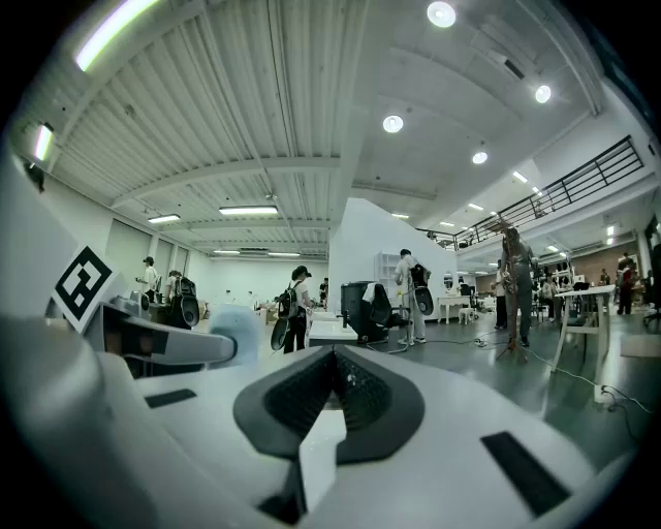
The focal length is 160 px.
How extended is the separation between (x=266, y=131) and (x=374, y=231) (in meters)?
3.275

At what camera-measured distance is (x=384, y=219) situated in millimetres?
4234

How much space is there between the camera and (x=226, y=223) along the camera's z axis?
3.528 m

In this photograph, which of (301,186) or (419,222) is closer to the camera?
(301,186)

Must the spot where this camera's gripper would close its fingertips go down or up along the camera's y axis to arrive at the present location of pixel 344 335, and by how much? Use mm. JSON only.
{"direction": "down", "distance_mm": 532}

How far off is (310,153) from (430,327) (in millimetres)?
4393

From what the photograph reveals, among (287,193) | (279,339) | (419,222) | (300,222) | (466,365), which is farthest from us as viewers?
(419,222)

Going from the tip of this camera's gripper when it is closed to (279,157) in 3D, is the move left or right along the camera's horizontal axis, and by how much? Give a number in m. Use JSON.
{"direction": "left", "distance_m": 0.759}

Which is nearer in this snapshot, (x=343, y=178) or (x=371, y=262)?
(x=343, y=178)

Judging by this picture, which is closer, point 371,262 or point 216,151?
point 216,151

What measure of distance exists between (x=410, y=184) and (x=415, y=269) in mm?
5871

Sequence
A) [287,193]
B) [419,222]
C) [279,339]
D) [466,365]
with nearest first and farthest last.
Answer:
[466,365] < [279,339] < [287,193] < [419,222]

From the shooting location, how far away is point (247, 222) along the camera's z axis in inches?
141.16

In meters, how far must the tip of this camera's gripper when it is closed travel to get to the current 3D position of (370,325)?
2.676

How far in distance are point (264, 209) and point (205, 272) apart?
4.174 metres

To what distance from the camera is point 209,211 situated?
3.029 m

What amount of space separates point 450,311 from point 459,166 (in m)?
5.554

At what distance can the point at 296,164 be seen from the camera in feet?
6.064

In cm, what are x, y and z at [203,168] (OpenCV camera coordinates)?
(-199.8, -150.8, 173.5)

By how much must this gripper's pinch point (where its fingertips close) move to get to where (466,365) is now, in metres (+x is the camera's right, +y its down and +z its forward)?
(1.583, 1.120, 1.234)

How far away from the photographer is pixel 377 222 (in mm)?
4141

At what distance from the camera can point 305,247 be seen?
4.892 m

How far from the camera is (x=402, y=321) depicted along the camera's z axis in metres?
2.044

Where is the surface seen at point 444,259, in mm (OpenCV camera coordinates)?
(3594, -242, 4474)

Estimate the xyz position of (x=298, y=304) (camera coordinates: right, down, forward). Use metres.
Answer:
(-0.501, 0.525, 2.145)

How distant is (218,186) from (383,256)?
395.7 centimetres

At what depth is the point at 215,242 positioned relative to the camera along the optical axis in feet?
15.184
